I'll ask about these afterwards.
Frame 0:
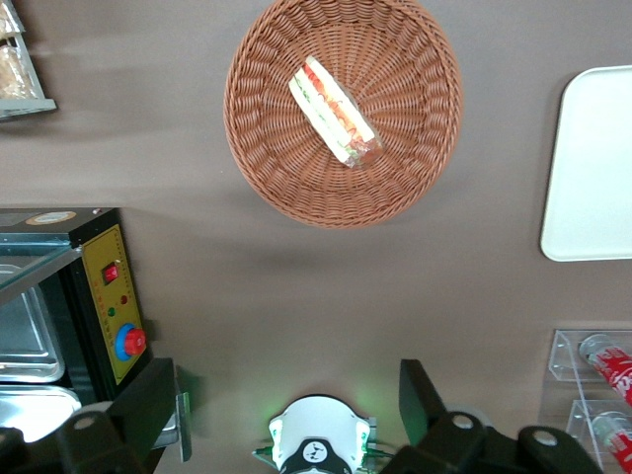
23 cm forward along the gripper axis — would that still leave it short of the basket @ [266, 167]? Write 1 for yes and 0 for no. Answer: 1
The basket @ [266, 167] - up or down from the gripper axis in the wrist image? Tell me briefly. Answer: Looks like up.
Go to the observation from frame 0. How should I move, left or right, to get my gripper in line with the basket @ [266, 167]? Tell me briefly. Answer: Hmm, left.
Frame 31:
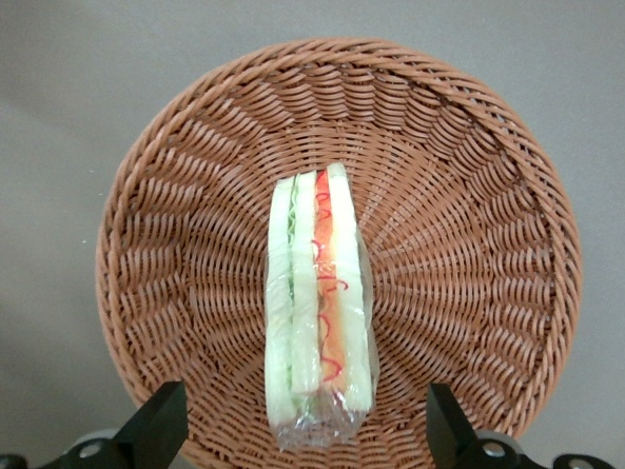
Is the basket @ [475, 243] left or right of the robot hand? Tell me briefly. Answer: Looks like right.
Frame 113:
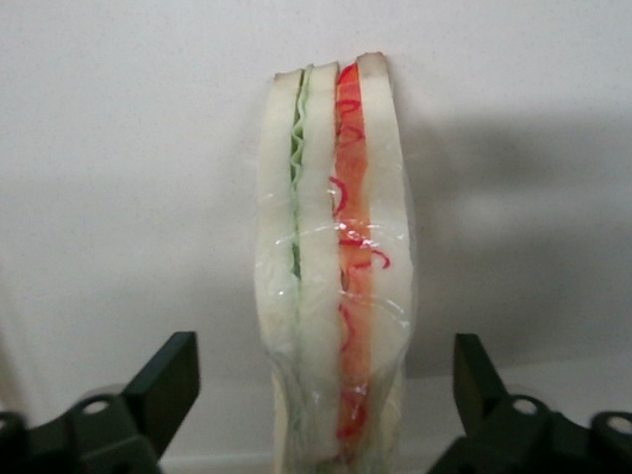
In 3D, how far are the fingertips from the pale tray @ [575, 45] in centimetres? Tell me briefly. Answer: 14.7 cm, roughly.
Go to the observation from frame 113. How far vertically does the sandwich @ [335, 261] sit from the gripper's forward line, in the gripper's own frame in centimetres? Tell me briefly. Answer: I'd say 3.8 cm up.
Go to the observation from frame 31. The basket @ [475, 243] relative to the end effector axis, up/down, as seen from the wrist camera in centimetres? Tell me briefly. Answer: Estimate: 4.2 cm up.
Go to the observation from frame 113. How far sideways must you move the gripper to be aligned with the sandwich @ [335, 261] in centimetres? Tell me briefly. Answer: 0.4 cm to the right, approximately.
